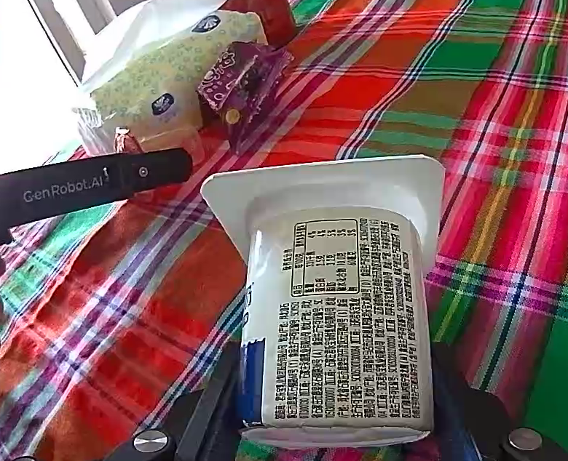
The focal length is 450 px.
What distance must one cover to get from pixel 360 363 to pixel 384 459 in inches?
1.98

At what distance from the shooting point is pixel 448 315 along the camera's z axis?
0.139 m

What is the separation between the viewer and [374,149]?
0.212 metres

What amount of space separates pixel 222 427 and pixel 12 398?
16.5 cm

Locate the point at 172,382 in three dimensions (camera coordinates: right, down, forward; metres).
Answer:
(-0.044, 0.058, 0.162)

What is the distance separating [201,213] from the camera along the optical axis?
0.228 m

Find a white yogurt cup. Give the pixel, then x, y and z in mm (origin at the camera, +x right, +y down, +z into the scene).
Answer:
(344,307), at (12, 16, 91)

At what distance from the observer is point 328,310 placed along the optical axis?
0.091 m

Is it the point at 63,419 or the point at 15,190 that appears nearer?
the point at 15,190

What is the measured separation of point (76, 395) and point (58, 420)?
0.048ft

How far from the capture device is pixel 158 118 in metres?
0.264

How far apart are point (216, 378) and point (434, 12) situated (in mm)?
327

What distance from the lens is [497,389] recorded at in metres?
0.116

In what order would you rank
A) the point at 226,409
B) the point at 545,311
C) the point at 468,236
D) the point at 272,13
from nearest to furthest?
the point at 226,409 → the point at 545,311 → the point at 468,236 → the point at 272,13

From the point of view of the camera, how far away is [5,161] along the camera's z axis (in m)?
1.166

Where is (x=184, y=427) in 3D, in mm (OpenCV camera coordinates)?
(-21, 39, 82)

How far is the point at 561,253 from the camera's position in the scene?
137 millimetres
